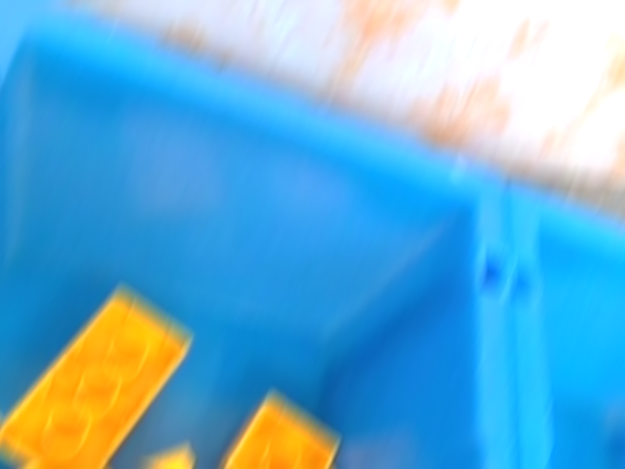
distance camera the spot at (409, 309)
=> About 0.236 meters from the camera.
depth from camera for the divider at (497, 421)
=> Depth: 0.179 meters.
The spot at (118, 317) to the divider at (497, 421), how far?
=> Roughly 0.134 meters in a straight line.
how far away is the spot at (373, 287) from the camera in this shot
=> About 0.259 meters.
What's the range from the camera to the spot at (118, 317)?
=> 0.246 meters from the camera.
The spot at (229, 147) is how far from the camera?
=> 0.210 meters or so.
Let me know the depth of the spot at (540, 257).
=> It's 0.239 meters away.
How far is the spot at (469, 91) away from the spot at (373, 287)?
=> approx 0.131 meters
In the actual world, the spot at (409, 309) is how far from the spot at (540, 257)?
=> Around 0.048 meters.
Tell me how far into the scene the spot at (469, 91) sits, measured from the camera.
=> Its depth is about 0.342 meters.
